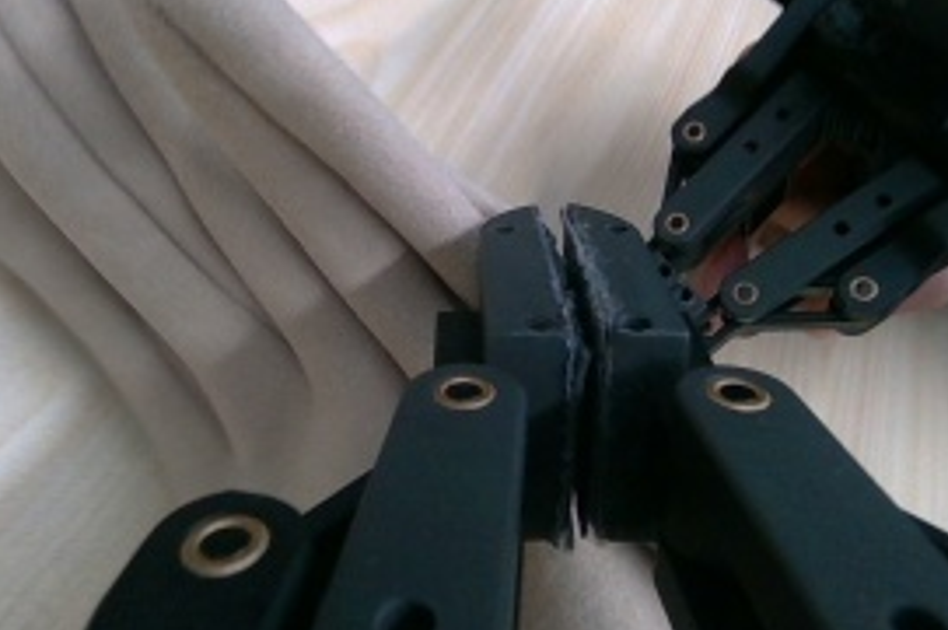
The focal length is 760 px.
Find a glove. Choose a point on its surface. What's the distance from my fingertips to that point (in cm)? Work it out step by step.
Where the fingertips would meet: pixel (551, 274), depth ≈ 11.4 cm
Glove: pixel (162, 155), depth ≈ 14.2 cm
Forward = object depth − fingertip depth = 14.2 − 11.4 = 2.8 cm
Right of the fingertips ≈ -7.0 cm
Down from the fingertips ≈ -2.0 cm
Total distance = √(forward² + right² + down²) = √(2.8² + (-7.0)² + (-2.0)²) = 7.8 cm
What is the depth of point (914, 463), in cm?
23.6
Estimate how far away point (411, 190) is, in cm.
12.0
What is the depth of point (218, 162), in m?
0.136
